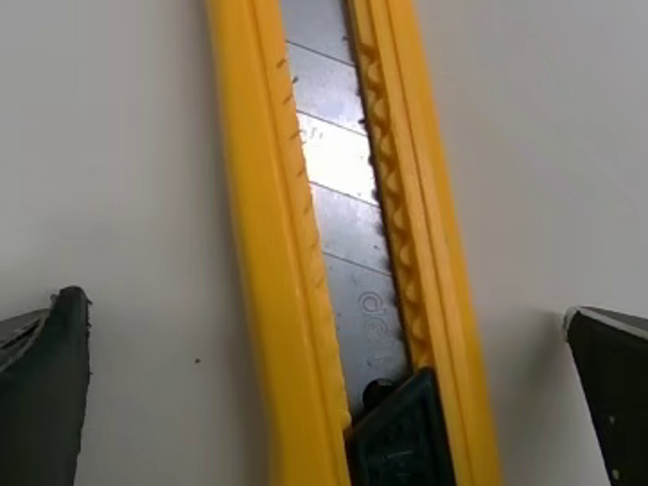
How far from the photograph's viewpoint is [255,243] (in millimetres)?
93

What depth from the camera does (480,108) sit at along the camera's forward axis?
10.9 centimetres

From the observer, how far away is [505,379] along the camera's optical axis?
10.3cm

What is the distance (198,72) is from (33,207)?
0.030m

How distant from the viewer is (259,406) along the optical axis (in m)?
0.097

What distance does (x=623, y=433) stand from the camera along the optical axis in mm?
86

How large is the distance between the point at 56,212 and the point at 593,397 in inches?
3.08

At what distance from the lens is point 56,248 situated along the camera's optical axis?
0.099 metres

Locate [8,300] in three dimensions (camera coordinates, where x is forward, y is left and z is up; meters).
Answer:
(0.098, 0.045, -0.008)

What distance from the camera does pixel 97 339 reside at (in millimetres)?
98

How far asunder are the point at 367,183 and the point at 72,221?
0.042 meters

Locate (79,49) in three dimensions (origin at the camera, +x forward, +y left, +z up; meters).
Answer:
(0.103, 0.035, 0.028)

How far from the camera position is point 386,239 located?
9.8 centimetres

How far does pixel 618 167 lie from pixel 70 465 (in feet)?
0.290

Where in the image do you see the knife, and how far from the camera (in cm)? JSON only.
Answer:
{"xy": [354, 318], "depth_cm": 9.6}
